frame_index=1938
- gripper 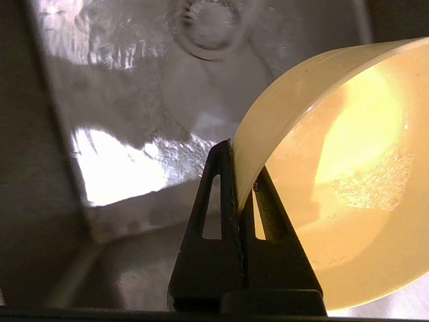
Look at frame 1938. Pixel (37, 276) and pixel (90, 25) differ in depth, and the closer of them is pixel (37, 276).
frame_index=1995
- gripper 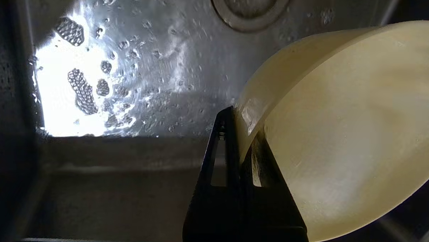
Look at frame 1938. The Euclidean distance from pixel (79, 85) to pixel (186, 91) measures 148 millimeters.
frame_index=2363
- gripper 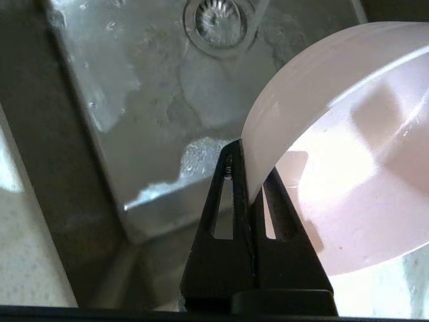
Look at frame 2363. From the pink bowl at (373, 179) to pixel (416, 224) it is 36 millimeters.
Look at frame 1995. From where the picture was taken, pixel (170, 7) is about 270 millimeters away.
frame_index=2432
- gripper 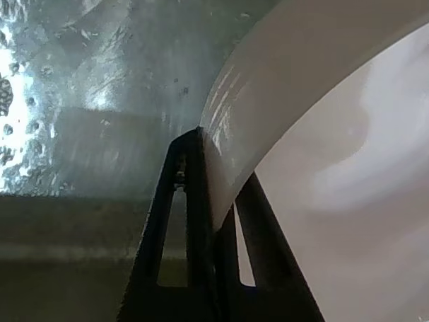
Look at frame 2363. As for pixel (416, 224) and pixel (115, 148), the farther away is pixel (115, 148).
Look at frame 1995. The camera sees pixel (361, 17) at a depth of 365 millimeters.
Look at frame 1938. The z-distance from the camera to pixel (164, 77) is 416 millimeters.
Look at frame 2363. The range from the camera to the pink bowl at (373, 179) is 186 millimeters.
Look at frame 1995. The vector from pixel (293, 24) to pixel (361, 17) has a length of 119 millimeters.
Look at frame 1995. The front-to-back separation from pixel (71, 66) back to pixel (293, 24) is 82 millimeters.
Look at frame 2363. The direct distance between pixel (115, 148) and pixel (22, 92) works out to 177 millimeters.
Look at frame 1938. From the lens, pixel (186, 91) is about 423 millimeters away.
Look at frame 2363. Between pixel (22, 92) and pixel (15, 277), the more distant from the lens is pixel (22, 92).
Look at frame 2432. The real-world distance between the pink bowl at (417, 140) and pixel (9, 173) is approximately 248 millimeters.
